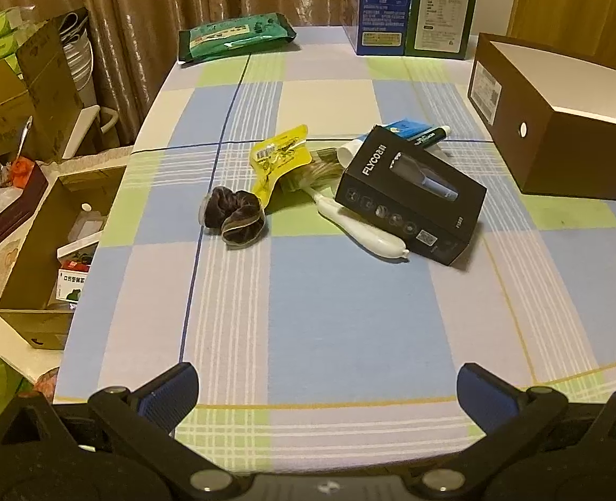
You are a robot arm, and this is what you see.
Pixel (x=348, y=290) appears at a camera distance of 34.0 cm.
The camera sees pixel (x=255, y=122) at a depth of 52.2 cm.
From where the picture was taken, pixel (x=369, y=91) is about 57.8 cm away.
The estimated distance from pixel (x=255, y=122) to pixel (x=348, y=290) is 29.8 cm.
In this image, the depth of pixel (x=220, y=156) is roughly 47.7 cm.
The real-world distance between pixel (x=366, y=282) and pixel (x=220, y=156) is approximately 25.3 cm.
